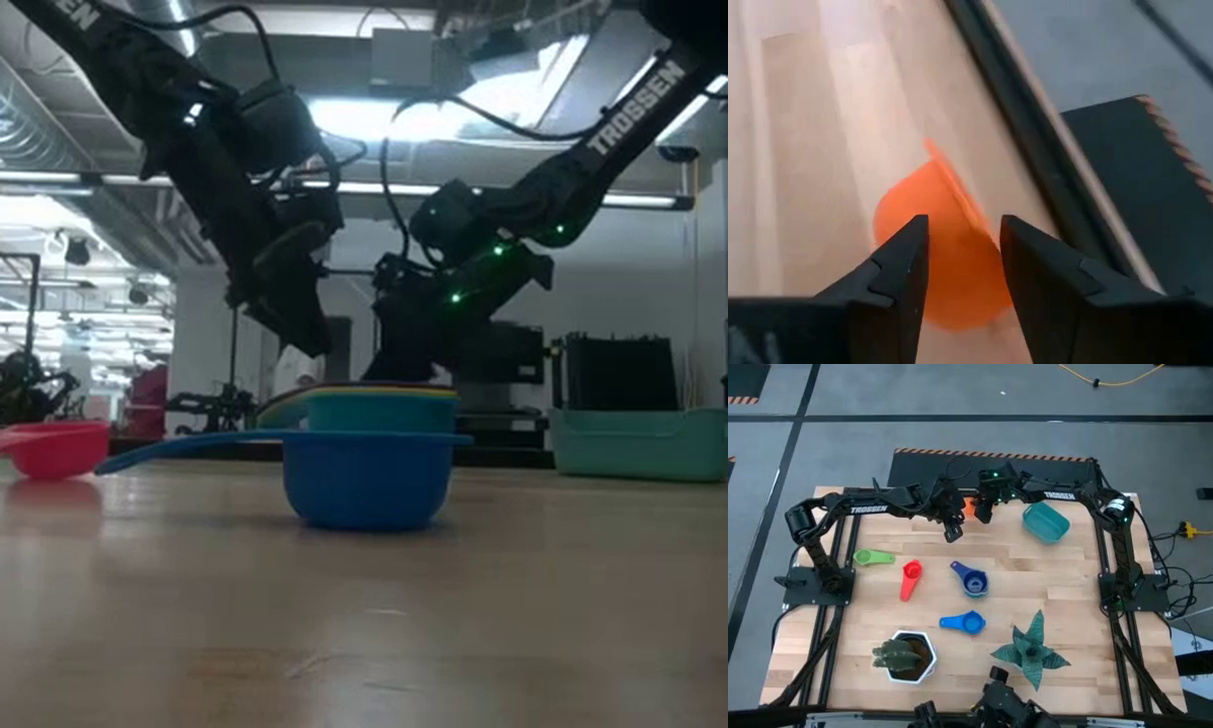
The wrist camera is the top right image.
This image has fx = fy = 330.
In this image, the depth of the cup seen at (946, 257) is roughly 10.6 cm.
The horizontal offset in the image from the tool tip to the black rail seen at (1018, 111) is 3.9 cm right.
Along the tool axis, the black rail seen at (1018, 111) sits beyond the tool tip by 10.1 cm.
Pointing the fingers straight at the cup seen at (946, 257) calls for a shift of 0.7 cm left and 0.5 cm down.
In the eye-in-hand camera, the up/down gap between the gripper's aim and the black rail seen at (1018, 111) is 2.6 cm up.
